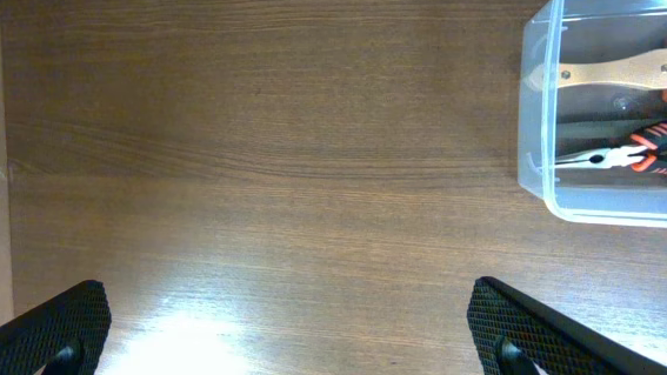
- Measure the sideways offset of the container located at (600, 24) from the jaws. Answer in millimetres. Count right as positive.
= 284
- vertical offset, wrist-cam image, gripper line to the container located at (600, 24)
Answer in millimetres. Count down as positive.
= -36
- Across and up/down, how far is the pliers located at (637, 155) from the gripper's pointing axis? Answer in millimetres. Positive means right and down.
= 307, 68
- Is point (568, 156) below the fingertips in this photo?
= no
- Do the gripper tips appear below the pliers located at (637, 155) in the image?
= yes
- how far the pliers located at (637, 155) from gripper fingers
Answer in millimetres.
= 394
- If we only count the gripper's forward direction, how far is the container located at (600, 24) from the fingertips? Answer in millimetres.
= 301
